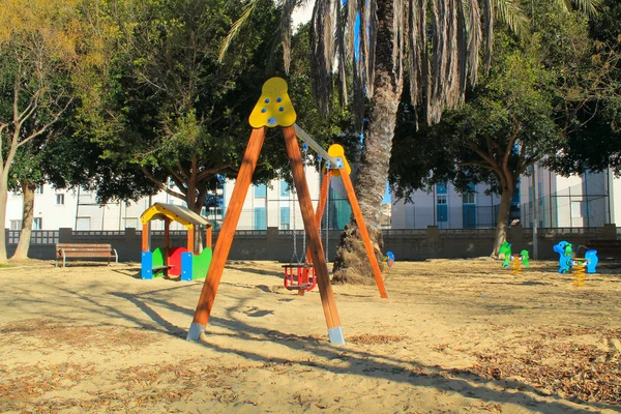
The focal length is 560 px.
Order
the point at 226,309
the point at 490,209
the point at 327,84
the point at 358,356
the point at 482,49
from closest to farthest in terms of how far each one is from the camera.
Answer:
the point at 358,356, the point at 226,309, the point at 327,84, the point at 482,49, the point at 490,209

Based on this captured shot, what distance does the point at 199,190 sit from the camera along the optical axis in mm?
25812

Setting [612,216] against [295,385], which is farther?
[612,216]

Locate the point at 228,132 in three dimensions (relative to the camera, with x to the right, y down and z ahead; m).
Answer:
(-2.84, -2.55, 19.23)

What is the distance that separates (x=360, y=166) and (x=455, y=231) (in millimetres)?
16123

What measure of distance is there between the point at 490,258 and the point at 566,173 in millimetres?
5574

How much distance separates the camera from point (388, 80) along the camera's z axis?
520 inches

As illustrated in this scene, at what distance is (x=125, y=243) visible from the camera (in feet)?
99.2

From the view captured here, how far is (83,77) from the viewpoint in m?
18.7

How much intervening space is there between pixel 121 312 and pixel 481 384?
19.2 feet

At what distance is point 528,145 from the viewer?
21547 millimetres

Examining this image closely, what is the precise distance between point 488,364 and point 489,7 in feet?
33.8

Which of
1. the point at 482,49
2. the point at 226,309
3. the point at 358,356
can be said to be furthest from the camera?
the point at 482,49

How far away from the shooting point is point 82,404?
4.27 metres

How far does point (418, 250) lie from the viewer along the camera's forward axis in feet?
91.9

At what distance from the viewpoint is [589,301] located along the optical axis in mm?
9562

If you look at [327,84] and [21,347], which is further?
[327,84]

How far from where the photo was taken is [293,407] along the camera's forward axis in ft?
13.6

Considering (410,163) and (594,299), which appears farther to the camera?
(410,163)

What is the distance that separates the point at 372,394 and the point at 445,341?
2.13 metres

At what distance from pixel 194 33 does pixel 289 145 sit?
12940 mm

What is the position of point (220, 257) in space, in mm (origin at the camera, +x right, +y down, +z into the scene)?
(-1058, 593, 6586)

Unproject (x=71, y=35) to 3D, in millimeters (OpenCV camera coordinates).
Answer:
(-8088, -5807, 18891)
